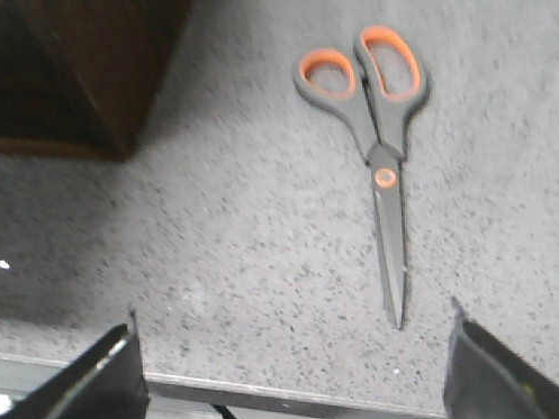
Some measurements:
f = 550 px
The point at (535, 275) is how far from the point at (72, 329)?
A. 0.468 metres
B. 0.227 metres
B
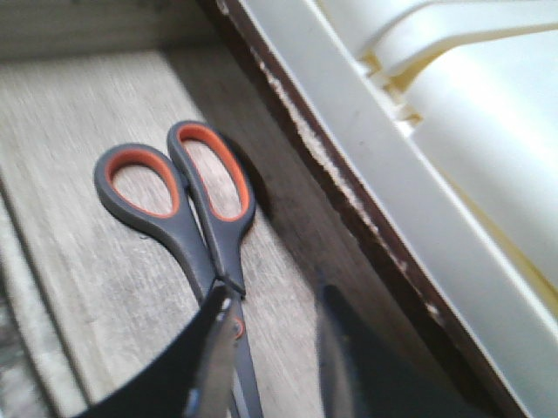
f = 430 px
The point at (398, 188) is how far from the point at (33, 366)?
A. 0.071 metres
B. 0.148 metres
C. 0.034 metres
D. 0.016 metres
B
